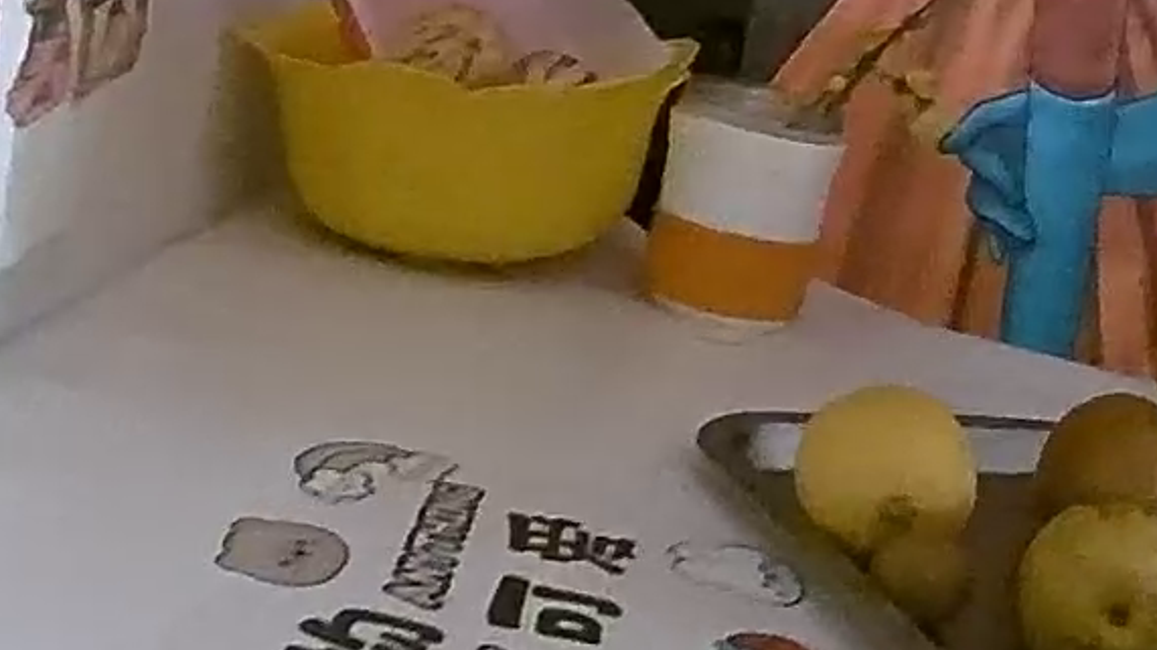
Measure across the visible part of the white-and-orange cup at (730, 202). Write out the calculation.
Real size ~ 7.3 cm
Edge pixels: (664, 186), (819, 225)
Size in pixels = sqrt((819 - 664)**2 + (225 - 186)**2) = 160 px
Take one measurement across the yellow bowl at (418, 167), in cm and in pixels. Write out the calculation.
Real size ~ 16.4 cm
Edge pixels: (280, 119), (643, 161)
Size in pixels = sqrt((643 - 280)**2 + (161 - 119)**2) = 365 px
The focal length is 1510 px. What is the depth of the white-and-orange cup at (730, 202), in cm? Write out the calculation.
Depth = focal length * real size / size in pixels = 1510 * 7.3 / 160 = 68.9 cm
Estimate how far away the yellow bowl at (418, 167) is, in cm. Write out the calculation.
Depth = focal length * real size / size in pixels = 1510 * 16.4 / 365 = 67.8 cm
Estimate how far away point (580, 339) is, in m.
0.619
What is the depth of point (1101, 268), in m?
1.031
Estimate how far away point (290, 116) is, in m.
0.662
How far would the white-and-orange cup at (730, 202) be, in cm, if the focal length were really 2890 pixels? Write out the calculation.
Depth = focal length * real size / size in pixels = 2890 * 7.3 / 160 = 131.9 cm
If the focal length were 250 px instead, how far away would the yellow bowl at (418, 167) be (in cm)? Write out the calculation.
Depth = focal length * real size / size in pixels = 250 * 16.4 / 365 = 11.2 cm
